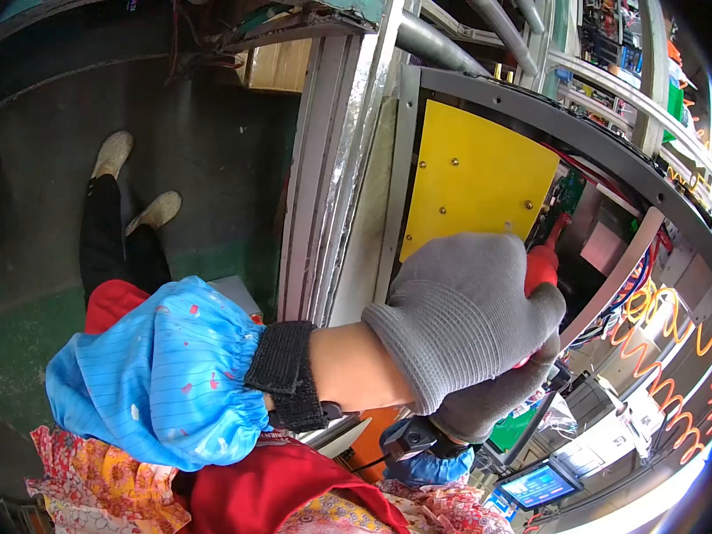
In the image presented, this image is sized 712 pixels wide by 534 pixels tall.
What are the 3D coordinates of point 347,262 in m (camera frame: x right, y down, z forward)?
(-0.011, -0.006, 0.344)

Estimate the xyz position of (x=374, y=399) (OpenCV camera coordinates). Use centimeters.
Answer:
(0.9, 6.1, 11.6)

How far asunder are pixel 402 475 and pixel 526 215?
12.01 inches

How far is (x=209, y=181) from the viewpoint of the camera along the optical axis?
33.63 inches

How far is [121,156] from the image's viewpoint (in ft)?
1.720

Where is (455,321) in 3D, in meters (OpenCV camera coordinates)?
(0.046, 0.025, 0.119)

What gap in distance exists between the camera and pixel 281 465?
154mm

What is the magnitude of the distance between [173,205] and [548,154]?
97.1 cm

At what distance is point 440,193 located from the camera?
26.6 cm

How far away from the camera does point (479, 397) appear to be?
189 mm

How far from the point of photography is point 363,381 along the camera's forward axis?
0.115 meters

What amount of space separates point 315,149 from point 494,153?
171 millimetres

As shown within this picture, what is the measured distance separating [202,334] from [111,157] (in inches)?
31.23

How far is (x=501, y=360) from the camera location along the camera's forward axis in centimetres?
11.5

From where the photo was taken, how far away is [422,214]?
11.85 inches

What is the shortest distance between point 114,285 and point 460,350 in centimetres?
50.1

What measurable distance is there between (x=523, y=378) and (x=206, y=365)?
8.10 inches

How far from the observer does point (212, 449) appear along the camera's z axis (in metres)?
0.086
